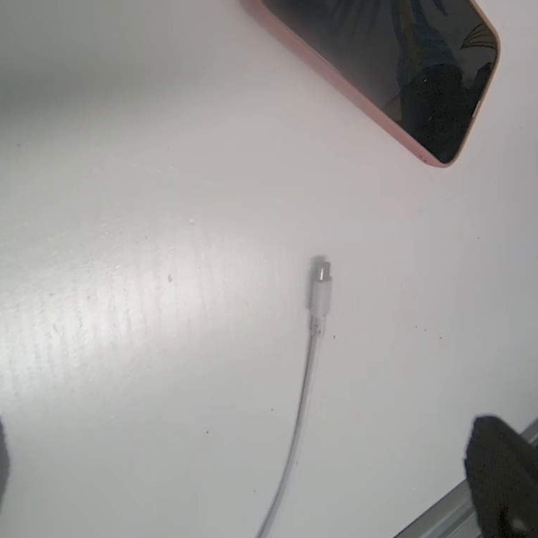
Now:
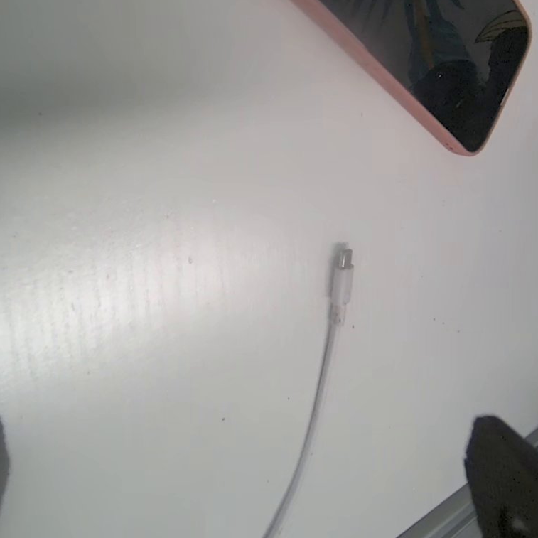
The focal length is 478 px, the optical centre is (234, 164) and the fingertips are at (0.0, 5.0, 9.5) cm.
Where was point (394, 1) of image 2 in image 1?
[367, 16]
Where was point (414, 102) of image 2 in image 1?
[385, 117]
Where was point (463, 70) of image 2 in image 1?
[449, 74]
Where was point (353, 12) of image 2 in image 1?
[323, 33]
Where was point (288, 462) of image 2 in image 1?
[274, 472]
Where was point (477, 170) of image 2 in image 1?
[453, 181]
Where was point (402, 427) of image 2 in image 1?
[390, 433]
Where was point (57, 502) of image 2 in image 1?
[46, 516]
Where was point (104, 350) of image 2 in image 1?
[87, 369]
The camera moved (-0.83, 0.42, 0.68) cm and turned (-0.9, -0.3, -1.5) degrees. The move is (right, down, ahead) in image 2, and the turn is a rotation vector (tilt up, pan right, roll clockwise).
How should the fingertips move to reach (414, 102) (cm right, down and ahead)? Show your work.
Same point in image 1: (385, 117)
Lens distortion: small
Without the rotation = (385, 117) rotated by (0.9, 0.3, 1.5) degrees = (389, 113)
Disparity in x = 389 − 414 = -25 px
Pixels from centre = 389 − 234 = 155 px
Depth = (focal length × move right − pixels from centre × move ahead) ÷ disparity = (478 × (-0.83) − 155 × 0.68) ÷ (-25) = (-396.74 − 105.4) ÷ (-25) = -502.14 ÷ (-25) = 20.1 cm
Right of the camera = (x − centre x) × depth ÷ focal length = (414 − 234) × 20.1 ÷ 478 = 7.6 cm
Down from the camera = (y − centre y) × depth ÷ focal length = (102 − 164) × 20.1 ÷ 478 = -2.6 cm
Offset = (right, down, depth) − fingertips = (7.6, -2.6, 20.1) − (0.0, 5.0, 9.5) = (7.6, -7.6, 10.6) cm
Between the fingers? no
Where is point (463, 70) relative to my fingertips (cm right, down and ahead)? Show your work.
Same point in image 1: (449, 74)
Lens distortion: small
Without the rotation = (449, 74) rotated by (0.9, 0.3, 1.5) degrees = (455, 72)
Disparity in x = 455 − 463 = -8 px, too small to triangulate
Estimated depth ≈ 22.0 cm
Right of the camera ≈ 10.6 cm
Down from the camera ≈ -4.1 cm
Offset = (right, down, depth) − fingertips = (10.6, -4.1, 22.0) − (0.0, 5.0, 9.5) = (10.6, -9.1, 12.5) cm
Between the fingers? no
